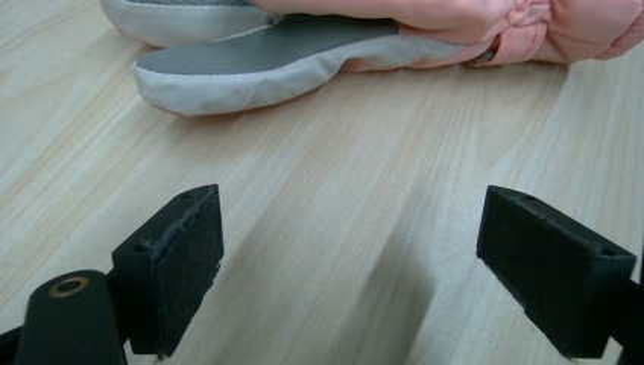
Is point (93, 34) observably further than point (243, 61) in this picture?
Yes

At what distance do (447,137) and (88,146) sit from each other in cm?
14.4

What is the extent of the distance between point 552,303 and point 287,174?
9.0 centimetres

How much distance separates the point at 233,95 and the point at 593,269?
0.11 metres

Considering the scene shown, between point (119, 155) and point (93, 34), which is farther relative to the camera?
point (93, 34)

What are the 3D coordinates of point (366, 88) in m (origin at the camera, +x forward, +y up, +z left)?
(0.148, 0.042, -0.020)

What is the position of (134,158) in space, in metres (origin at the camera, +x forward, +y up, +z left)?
(0.124, 0.009, 0.071)

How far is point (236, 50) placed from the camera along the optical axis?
0.391 feet

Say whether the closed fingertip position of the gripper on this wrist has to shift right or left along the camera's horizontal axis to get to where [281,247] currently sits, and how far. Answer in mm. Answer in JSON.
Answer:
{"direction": "left", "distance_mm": 24}

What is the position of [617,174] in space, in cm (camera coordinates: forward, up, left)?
(14.4, 0.4, -13.0)

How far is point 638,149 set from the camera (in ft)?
0.49

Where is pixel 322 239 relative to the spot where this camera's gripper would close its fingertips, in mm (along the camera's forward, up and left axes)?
(6, -13, 9)

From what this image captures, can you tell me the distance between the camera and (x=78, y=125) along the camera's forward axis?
0.13m

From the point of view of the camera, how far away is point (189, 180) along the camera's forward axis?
0.12 metres

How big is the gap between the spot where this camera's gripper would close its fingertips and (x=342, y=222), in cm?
1.2

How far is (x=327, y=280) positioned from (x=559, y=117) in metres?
0.13

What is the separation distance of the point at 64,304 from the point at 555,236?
9.3 centimetres

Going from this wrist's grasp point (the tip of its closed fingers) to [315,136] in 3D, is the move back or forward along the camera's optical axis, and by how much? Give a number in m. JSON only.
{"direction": "forward", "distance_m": 0.023}

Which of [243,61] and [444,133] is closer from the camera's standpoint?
[243,61]

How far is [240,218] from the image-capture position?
0.393 feet

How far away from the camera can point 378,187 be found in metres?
0.13

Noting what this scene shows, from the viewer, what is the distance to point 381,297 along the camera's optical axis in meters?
0.11

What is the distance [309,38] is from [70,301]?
0.360 ft

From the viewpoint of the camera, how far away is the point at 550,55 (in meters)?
0.15

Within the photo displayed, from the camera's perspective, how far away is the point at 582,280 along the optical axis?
0.206 ft
